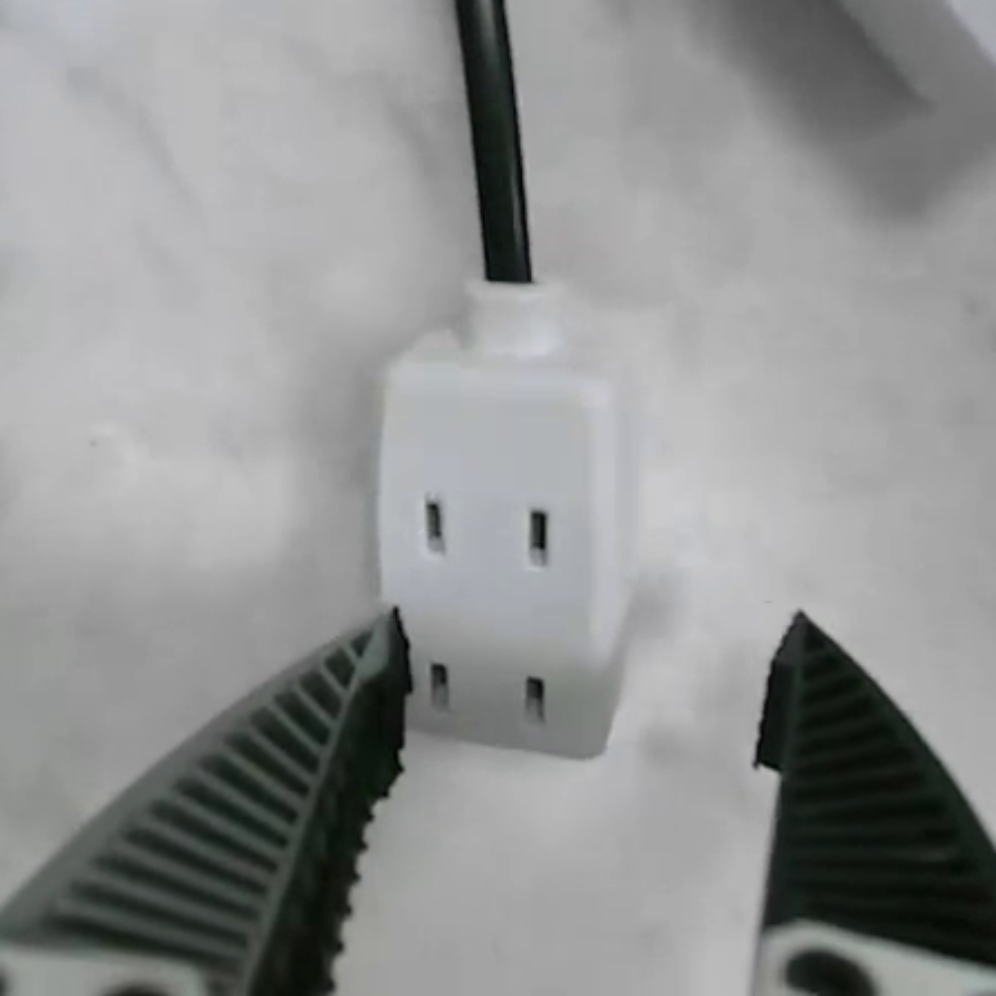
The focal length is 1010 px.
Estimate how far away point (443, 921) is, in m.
0.150
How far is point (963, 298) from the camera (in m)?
0.110
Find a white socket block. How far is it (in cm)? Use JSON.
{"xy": [501, 508], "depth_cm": 10.9}
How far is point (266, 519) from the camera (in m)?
0.121
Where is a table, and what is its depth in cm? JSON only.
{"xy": [14, 505], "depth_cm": 12.2}
